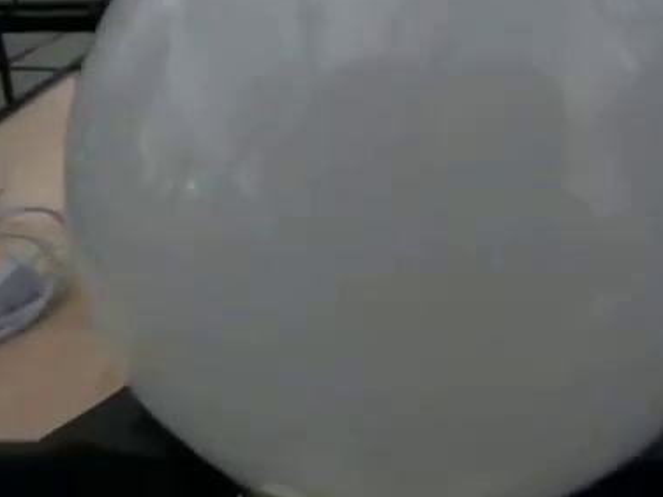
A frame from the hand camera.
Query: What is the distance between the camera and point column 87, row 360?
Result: Approximately 228 mm.
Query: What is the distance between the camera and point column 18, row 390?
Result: Approximately 214 mm.
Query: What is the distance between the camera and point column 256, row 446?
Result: Approximately 59 mm.
